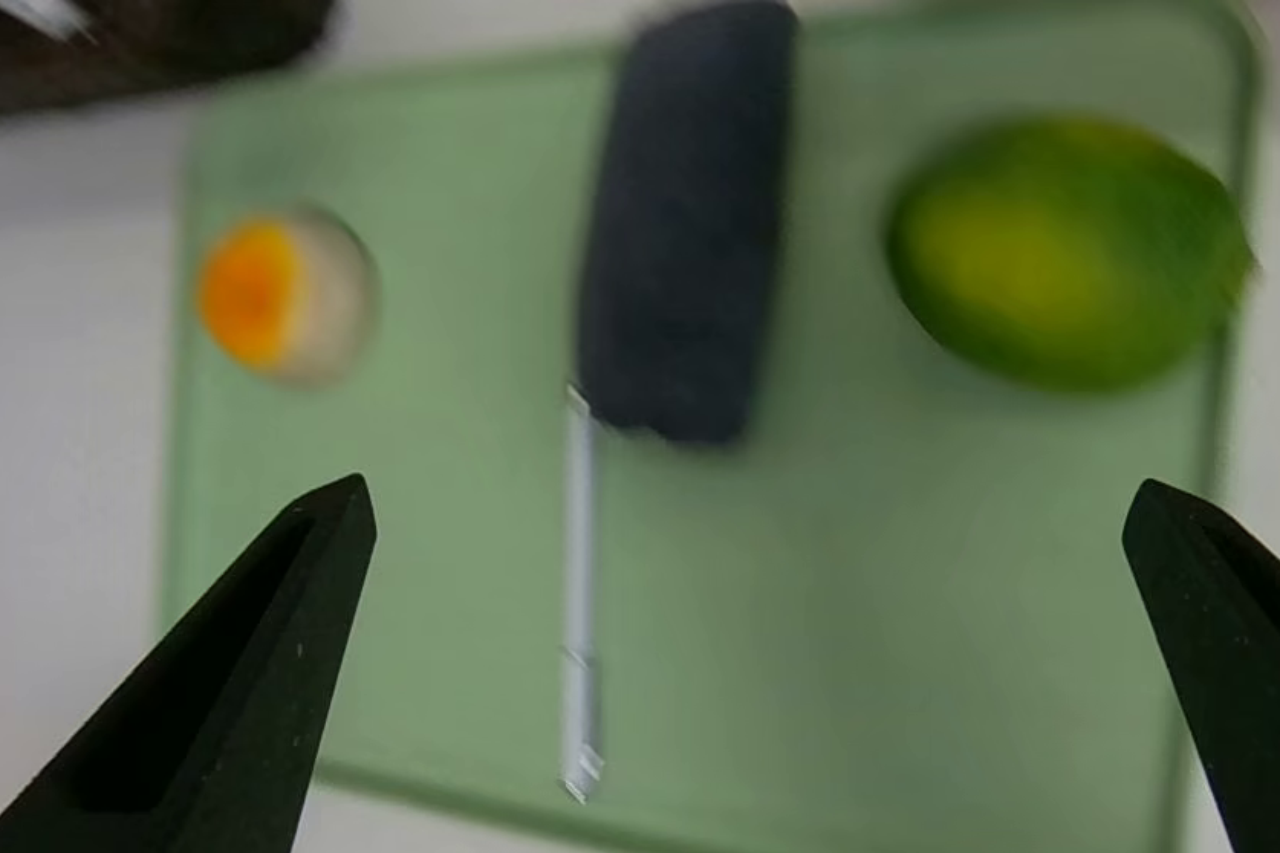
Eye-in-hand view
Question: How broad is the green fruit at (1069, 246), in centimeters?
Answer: 8.2 centimetres or so.

